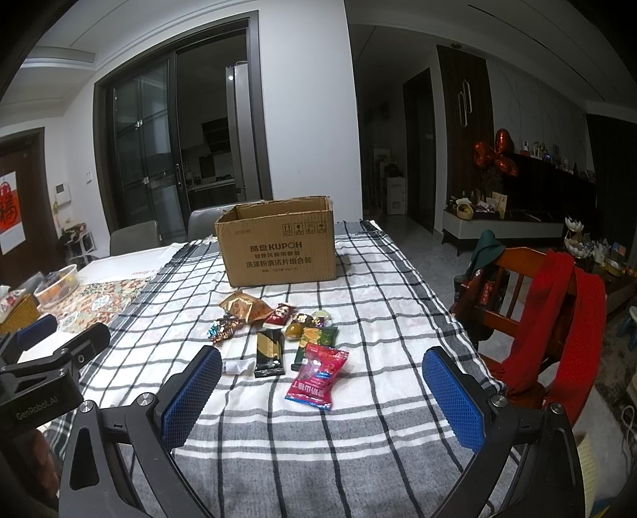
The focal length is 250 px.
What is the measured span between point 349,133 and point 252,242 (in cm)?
129.3

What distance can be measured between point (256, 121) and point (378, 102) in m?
2.803

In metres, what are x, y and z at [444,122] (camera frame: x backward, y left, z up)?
(-2.010, -1.297, 1.617)

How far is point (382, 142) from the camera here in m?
3.418

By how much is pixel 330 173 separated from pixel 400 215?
7.819ft

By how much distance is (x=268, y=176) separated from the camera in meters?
1.515

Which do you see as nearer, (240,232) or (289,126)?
(240,232)

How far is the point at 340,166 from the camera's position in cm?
149.7

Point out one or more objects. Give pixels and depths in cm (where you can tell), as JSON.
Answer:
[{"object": "golden-brown packet", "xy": [245, 308], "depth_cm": 39.4}, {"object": "green packet", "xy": [318, 339]}, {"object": "open cardboard box", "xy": [279, 247], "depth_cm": 47.6}, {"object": "pink-red packet", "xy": [317, 377], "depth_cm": 27.0}, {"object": "red garment", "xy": [543, 302]}]

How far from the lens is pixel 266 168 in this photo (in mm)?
1488

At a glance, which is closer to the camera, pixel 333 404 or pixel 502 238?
pixel 333 404

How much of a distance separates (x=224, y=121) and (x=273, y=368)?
3.916 m

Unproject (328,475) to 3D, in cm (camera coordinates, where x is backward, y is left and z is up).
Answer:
(-17.9, -0.6, -19.4)

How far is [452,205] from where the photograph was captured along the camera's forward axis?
87.11 inches

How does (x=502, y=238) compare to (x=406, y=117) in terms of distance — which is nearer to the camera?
(x=502, y=238)

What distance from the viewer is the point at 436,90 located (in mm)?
1921

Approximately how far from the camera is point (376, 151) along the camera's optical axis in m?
3.463

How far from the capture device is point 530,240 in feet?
7.125
